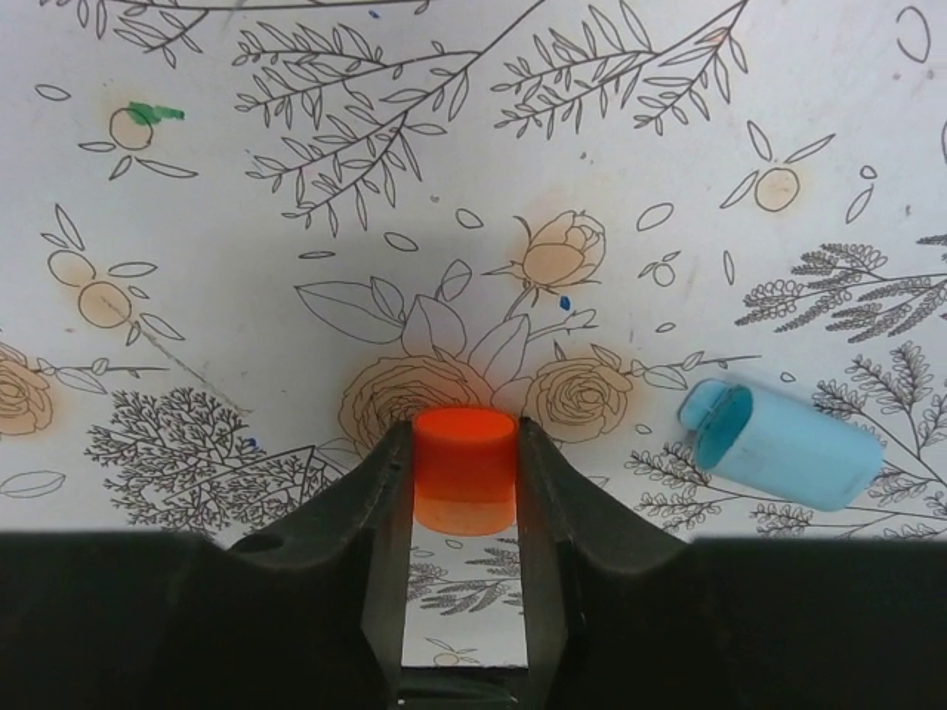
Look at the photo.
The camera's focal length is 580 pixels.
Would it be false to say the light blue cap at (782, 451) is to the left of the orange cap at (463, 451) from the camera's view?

Yes.

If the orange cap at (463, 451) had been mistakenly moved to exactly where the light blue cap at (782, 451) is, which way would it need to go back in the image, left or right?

Left.

